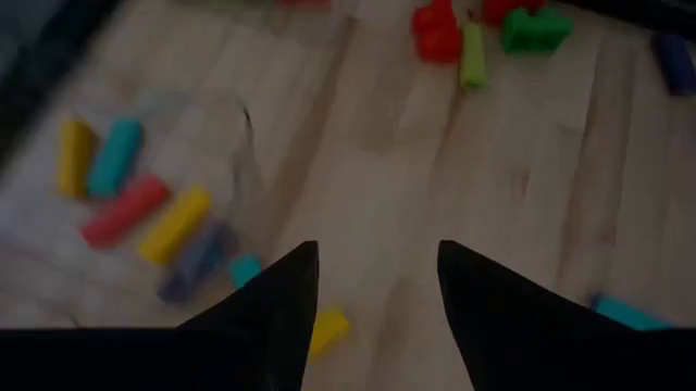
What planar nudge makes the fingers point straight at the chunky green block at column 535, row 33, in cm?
Right 18.5 centimetres, up 9.4 centimetres.
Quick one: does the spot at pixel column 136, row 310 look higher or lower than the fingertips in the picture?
Lower.
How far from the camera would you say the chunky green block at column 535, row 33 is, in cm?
Around 37.0 centimetres.
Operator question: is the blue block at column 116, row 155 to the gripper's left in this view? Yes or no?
Yes.
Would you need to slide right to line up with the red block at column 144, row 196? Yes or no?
No.
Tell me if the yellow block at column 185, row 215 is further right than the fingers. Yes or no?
No.
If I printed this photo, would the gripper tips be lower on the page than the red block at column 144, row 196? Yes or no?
Yes.
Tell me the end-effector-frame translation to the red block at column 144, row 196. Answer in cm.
Left 19.4 centimetres, down 4.8 centimetres, forward 19.5 centimetres.
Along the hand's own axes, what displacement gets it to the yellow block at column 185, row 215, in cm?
Left 15.4 centimetres, down 6.3 centimetres, forward 18.5 centimetres.
